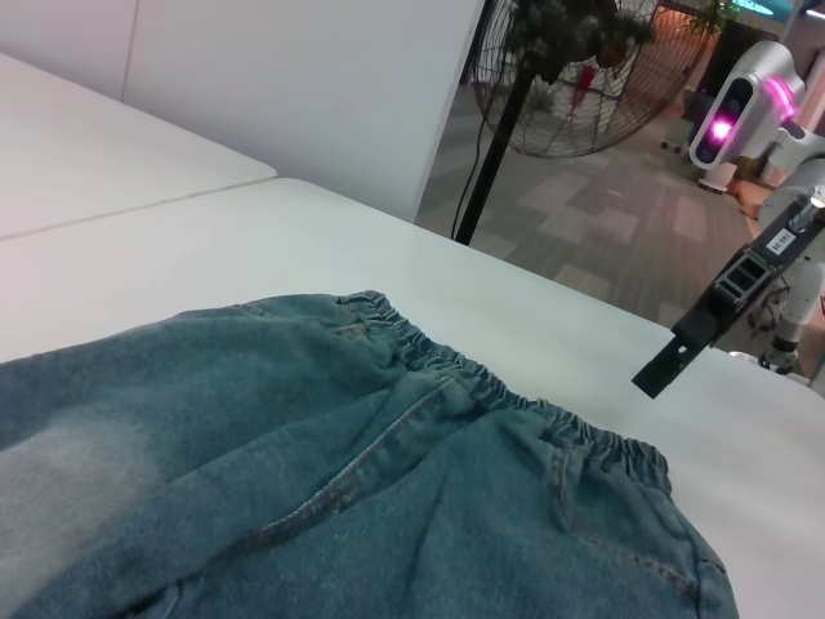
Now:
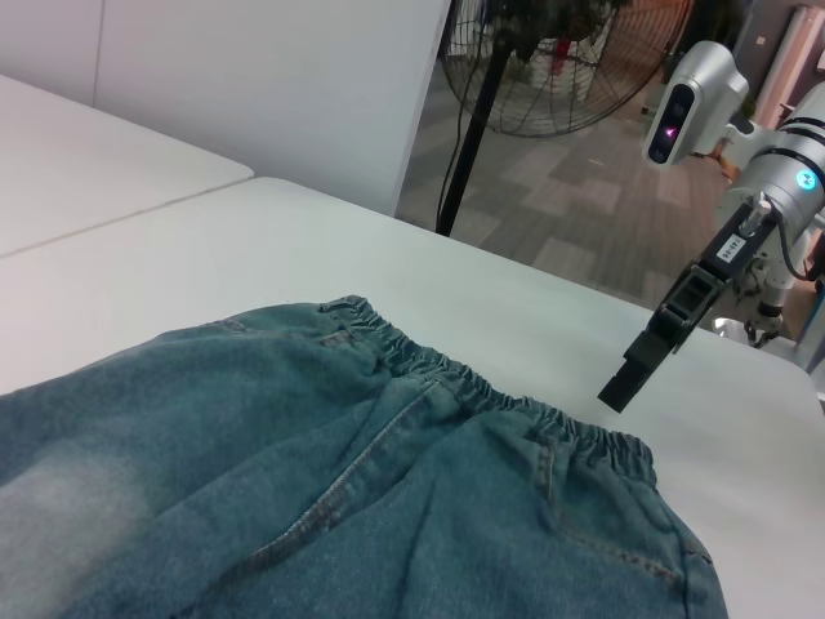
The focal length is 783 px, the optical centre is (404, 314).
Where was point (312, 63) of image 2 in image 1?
[341, 68]
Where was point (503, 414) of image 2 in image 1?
[518, 413]
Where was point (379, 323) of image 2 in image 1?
[396, 318]
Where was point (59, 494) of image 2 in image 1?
[72, 456]
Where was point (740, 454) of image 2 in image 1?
[755, 472]
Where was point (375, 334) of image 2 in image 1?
[392, 329]
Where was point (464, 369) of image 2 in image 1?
[480, 368]
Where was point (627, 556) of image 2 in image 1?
[640, 559]
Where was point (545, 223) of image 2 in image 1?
[561, 250]
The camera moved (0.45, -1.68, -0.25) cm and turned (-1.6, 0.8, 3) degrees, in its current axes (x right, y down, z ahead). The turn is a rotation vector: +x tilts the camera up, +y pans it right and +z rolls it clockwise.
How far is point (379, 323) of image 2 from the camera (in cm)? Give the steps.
Match in image 1: (396, 318)
Lens distortion: small
Without the rotation = (396, 318) rotated by (1.6, -0.8, -3) degrees = (385, 297)
Parallax in y = 297 - 323 = -26 px
Pixels from centre = 297 - 314 = -17 px
Depth = (focal length × move down - pixels from centre × move ahead) / parallax = (783 × (-1.68) - (-17) × (-0.25)) / (-26) = (-1315.44 - 4.25) / (-26) = -1319.69 / (-26) = 50.8 cm
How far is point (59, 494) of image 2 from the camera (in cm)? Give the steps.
Match in image 1: (72, 456)
Lens distortion: small
Without the rotation = (72, 456) rotated by (1.6, -0.8, -3) degrees = (68, 452)
Parallax in y = 452 - 494 = -42 px
Pixels from centre = 452 - 314 = 138 px
Depth = (focal length × move down - pixels from centre × move ahead) / parallax = (783 × (-1.68) - 138 × (-0.25)) / (-42) = (-1315.44 - (-34.5)) / (-42) = -1280.94 / (-42) = 30.5 cm
